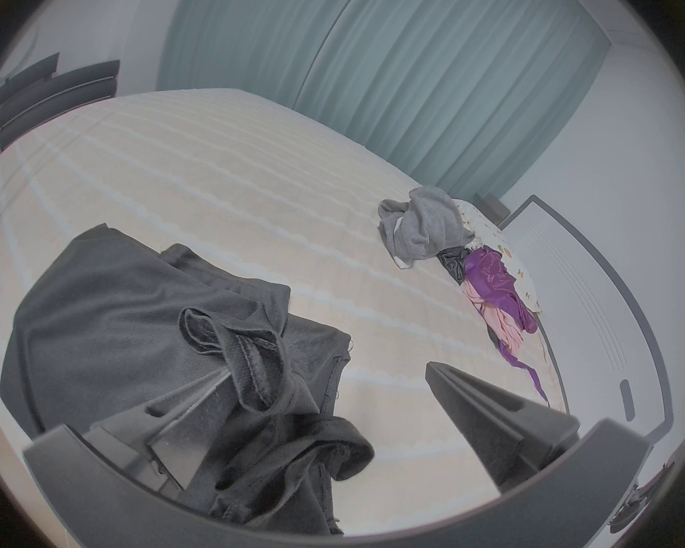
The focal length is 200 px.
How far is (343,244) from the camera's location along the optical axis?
302 millimetres

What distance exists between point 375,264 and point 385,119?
1.315 metres

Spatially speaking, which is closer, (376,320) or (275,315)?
(275,315)

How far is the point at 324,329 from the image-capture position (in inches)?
7.27

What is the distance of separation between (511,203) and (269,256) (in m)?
1.674

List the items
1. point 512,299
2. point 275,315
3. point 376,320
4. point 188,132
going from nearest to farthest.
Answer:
point 275,315
point 376,320
point 188,132
point 512,299

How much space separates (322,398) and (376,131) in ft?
4.944

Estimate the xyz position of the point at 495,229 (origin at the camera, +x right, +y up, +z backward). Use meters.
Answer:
(0.830, 0.238, -0.887)

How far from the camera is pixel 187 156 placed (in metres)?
0.251

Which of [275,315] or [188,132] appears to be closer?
[275,315]

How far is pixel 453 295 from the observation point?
0.389 metres

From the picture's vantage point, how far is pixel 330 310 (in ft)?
0.710

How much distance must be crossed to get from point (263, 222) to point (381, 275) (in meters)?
0.189

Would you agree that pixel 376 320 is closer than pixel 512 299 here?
Yes

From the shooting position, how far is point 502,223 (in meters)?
1.100

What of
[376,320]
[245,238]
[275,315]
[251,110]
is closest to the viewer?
[275,315]

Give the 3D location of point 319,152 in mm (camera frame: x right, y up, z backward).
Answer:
(-70, 374, -540)

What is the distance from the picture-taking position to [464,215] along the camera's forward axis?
93.8 cm

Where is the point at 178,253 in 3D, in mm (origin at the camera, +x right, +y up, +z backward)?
(-153, 19, -148)

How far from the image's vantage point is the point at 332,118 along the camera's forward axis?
3.723 ft

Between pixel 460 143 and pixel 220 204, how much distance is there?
1557mm

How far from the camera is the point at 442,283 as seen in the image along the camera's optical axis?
0.392m

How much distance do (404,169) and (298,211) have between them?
1.328m
